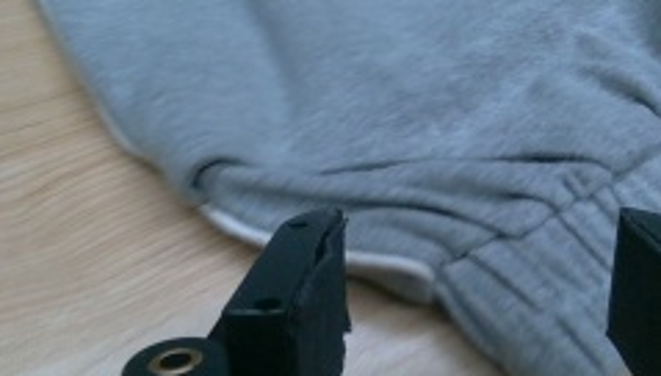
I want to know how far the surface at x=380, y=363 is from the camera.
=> ~134 mm
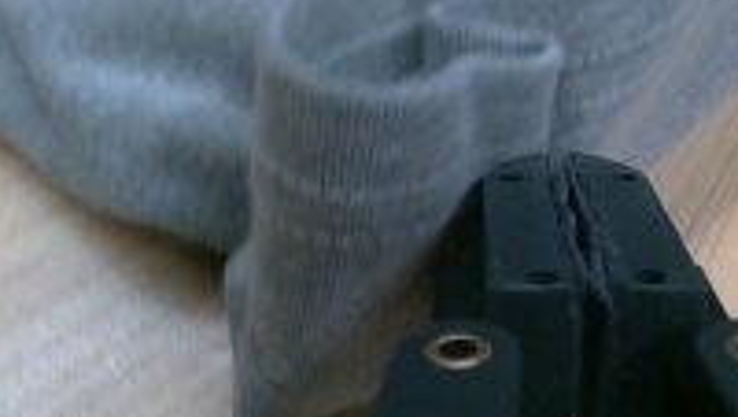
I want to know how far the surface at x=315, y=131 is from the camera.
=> ~86 mm
